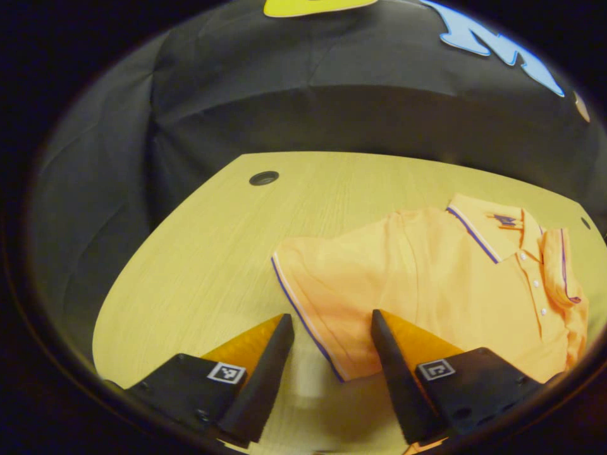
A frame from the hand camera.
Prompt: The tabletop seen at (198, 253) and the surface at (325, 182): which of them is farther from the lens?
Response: The surface at (325, 182).

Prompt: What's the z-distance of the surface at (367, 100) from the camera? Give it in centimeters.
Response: 33 cm.

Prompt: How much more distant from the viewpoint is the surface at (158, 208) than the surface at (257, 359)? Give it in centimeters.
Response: 53 cm.

